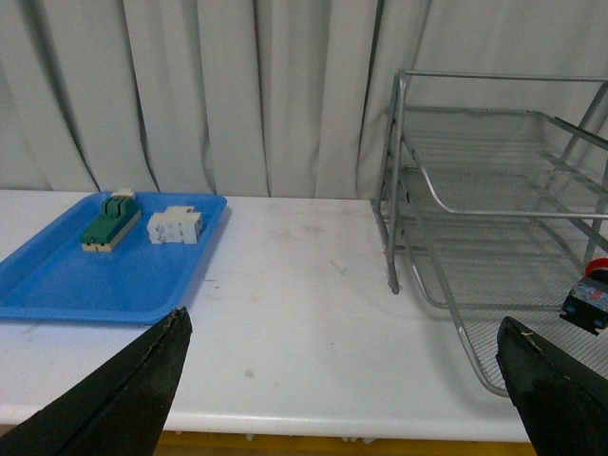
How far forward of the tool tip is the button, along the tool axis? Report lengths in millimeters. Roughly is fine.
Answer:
Approx. 173 millimetres
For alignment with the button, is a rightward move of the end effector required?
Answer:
Yes
